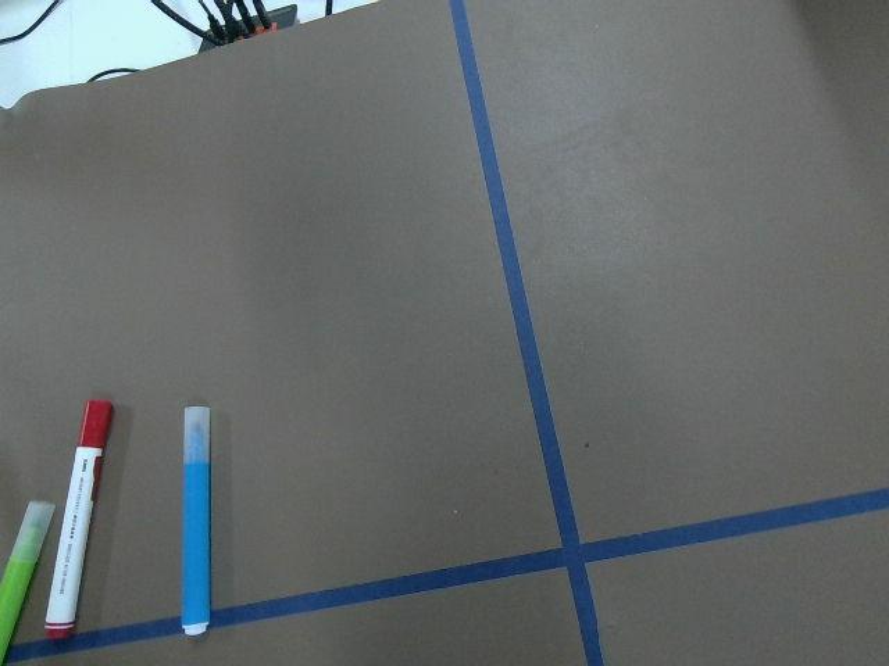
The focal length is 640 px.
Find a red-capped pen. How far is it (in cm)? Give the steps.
Pixel: (75, 534)
Endpoints: (57, 637), (98, 399)
Apparent size = √((98 - 57)² + (637 - 399)²) = 242 px
Physical size ≈ 14.4 cm
Distance from the camera = focal length · physical size / apparent size = 640 · 14.4 / 242 = 38.1 cm
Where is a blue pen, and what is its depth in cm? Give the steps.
Pixel: (196, 521)
Endpoints: (195, 407), (195, 636)
Apparent size = 636 - 407 = 229 px
Physical size ≈ 13.5 cm
Distance from the camera = focal length · physical size / apparent size = 640 · 13.5 / 229 = 37.7 cm
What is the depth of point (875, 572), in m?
0.33
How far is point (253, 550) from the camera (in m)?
0.39
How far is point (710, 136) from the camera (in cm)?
40.5
